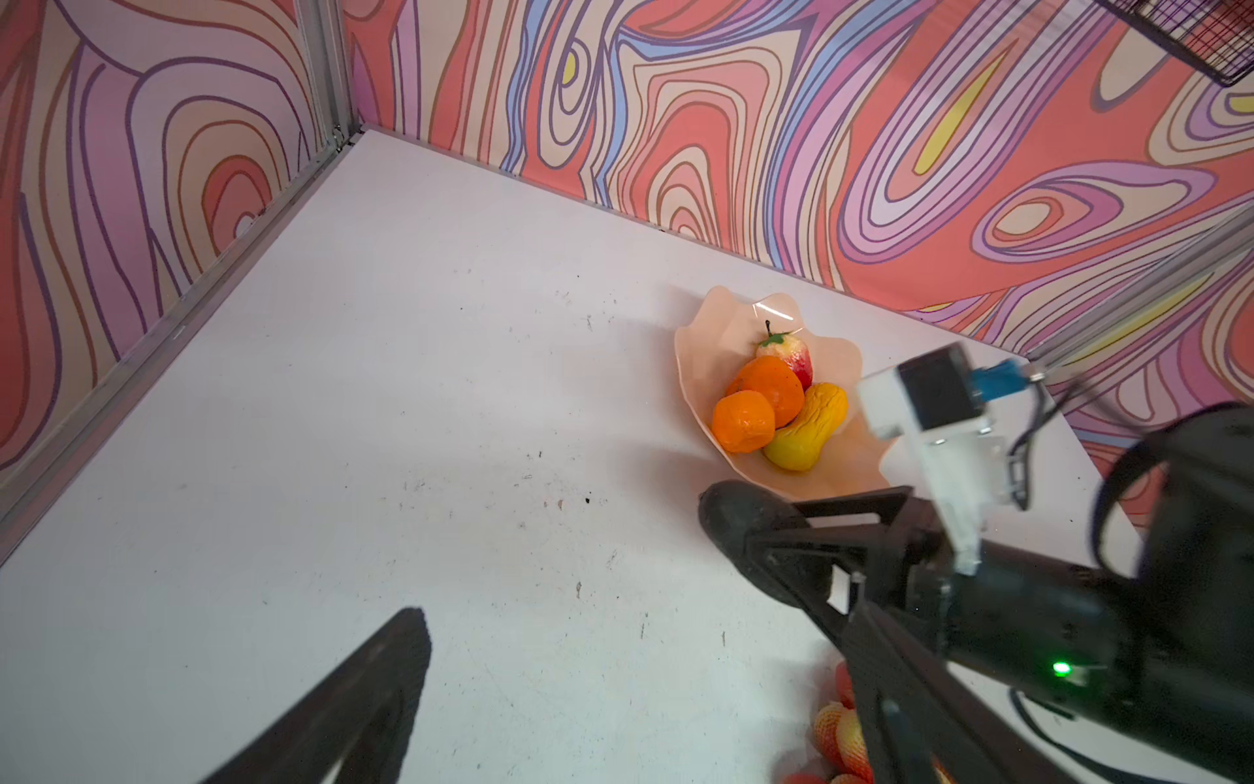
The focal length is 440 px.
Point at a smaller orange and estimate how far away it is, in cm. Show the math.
Position in the image: (743, 420)
Edges: (714, 436), (772, 407)
Size in the image = sqrt((772 - 714)**2 + (436 - 407)**2) = 65 px
True size ~ 6.0 cm
Depth = focal length * true size / size in the image = 440 * 6.0 / 65 = 40.6 cm
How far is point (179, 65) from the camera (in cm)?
35.0
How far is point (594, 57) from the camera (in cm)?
52.5
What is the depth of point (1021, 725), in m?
0.39
